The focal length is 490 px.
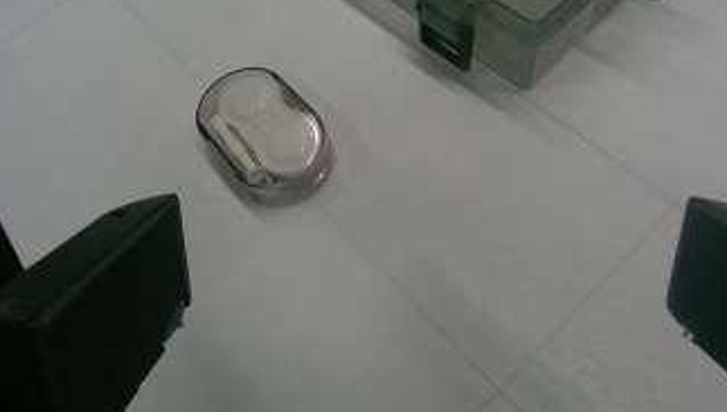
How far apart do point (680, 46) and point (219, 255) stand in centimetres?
20.8

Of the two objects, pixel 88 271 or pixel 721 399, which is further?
pixel 721 399

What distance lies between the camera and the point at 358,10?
23.6 cm

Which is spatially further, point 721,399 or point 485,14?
point 485,14

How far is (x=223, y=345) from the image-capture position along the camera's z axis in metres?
0.182

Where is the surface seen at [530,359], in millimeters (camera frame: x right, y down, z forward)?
(55, 50, 160)

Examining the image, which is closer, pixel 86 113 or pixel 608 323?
pixel 608 323

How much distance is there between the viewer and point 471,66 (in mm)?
210

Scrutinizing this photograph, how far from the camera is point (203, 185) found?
212 mm

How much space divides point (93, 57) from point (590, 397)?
0.273 m

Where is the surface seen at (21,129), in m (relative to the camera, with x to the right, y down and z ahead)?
(-0.168, -0.038, 0.244)

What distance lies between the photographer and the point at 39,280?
6.4 cm

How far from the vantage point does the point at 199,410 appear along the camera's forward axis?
0.174 meters

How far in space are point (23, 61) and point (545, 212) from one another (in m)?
0.276

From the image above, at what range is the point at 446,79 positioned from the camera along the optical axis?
0.690 feet

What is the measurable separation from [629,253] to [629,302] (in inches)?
0.69

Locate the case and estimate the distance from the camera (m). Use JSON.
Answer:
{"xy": [262, 136], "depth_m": 0.195}

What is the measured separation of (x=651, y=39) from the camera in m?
0.199
